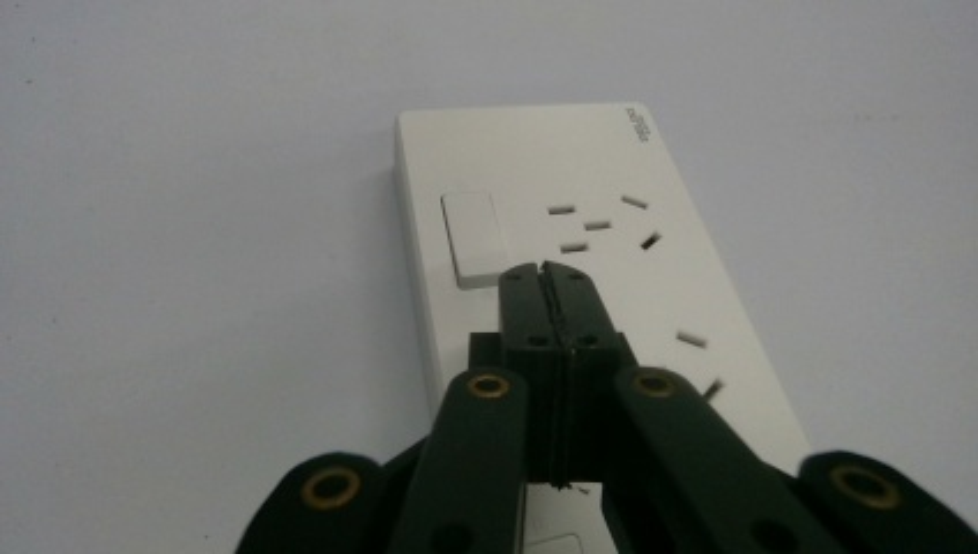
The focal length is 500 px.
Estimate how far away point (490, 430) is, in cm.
6.2
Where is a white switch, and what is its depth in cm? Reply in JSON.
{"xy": [480, 259], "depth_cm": 12.9}
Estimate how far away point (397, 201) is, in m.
0.165
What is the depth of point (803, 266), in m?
0.177
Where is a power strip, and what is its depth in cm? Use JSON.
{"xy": [533, 183], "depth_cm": 14.6}
